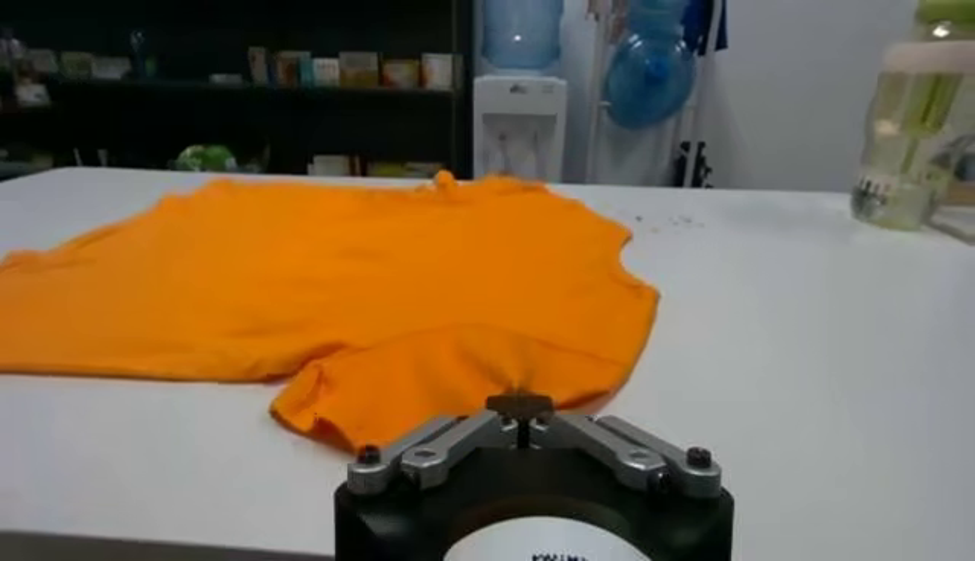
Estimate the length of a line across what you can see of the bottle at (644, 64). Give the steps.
Physical size ≈ 25.0 cm
Edges: (610, 64), (693, 64)
Apparent size = 693 - 610 = 83 px
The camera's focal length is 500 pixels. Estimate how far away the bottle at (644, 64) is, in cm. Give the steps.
Depth = focal length * physical size / apparent size = 500 * 25.0 / 83 = 150.6 cm
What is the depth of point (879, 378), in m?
0.306
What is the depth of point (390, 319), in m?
0.357
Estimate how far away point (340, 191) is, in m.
0.630
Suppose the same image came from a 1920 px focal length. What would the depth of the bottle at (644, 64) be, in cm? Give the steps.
Depth = focal length * physical size / apparent size = 1920 * 25.0 / 83 = 578.3 cm
